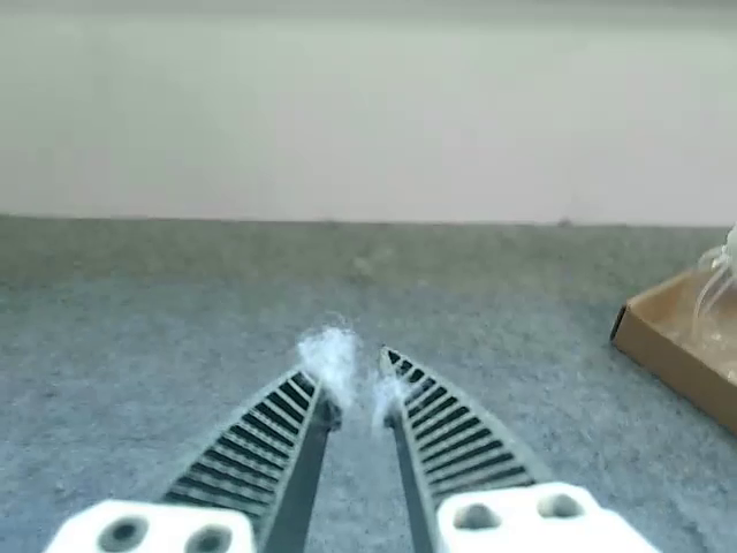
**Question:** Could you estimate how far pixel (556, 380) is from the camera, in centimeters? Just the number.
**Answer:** 39.6

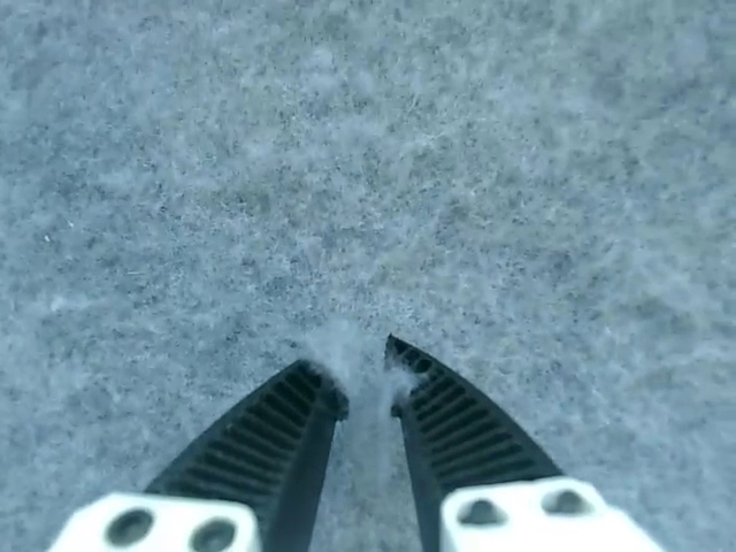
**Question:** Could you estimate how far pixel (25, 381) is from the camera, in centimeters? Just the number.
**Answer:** 14.7

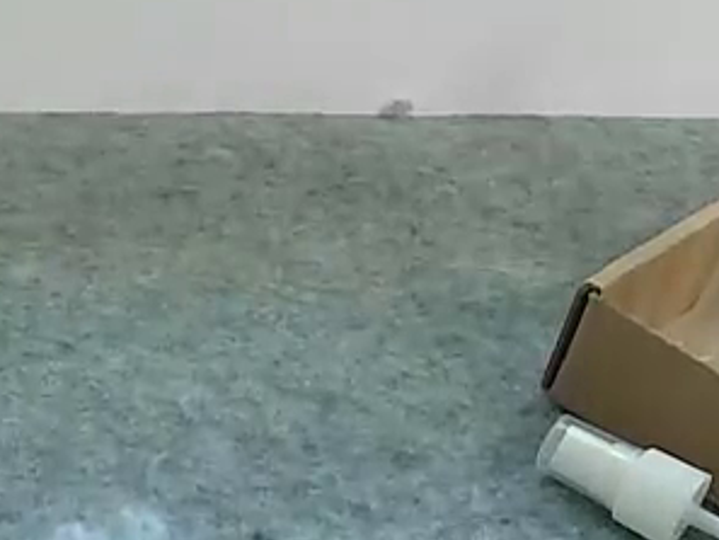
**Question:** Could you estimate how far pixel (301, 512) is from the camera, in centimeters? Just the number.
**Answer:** 27.9

